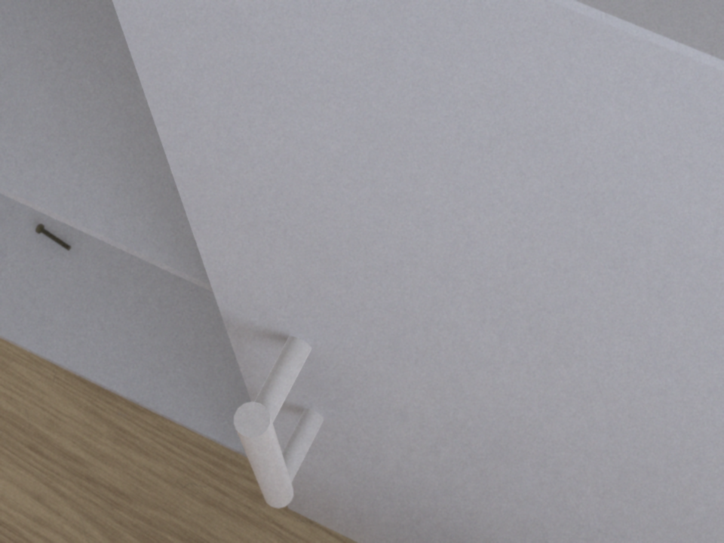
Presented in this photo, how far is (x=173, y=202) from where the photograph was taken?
1.639 ft

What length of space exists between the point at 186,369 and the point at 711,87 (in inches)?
23.02

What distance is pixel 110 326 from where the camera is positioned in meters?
0.78

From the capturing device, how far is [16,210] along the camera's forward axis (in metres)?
0.80

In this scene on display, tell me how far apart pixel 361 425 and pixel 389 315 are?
0.438ft

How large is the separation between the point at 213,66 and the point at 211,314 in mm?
502

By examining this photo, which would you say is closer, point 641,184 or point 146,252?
point 641,184

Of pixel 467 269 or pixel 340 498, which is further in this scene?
pixel 340 498

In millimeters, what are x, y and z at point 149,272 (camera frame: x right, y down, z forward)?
(-117, 1, 789)

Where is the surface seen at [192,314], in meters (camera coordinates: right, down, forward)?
(-0.092, 0.024, 0.779)

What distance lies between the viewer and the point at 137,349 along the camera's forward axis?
0.77m

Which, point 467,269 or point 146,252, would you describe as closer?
point 467,269

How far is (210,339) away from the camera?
77.4 centimetres

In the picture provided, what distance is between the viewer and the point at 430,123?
10.28 inches

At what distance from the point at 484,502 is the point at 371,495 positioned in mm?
99

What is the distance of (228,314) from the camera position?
45.0 centimetres

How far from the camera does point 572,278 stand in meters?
0.29
